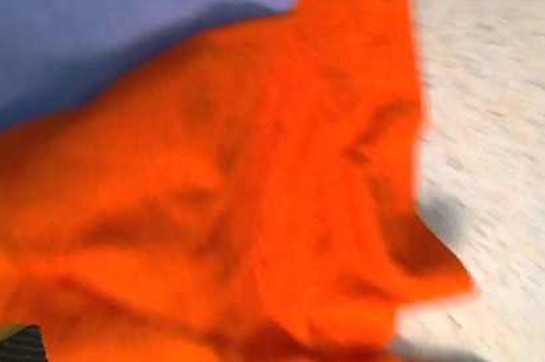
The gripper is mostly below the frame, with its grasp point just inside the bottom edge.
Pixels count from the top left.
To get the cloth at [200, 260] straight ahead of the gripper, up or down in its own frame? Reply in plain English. Move the gripper down.
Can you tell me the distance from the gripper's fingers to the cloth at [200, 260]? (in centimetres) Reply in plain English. Distance from the fingertips to the cloth at [200, 260]: 8.0 cm.
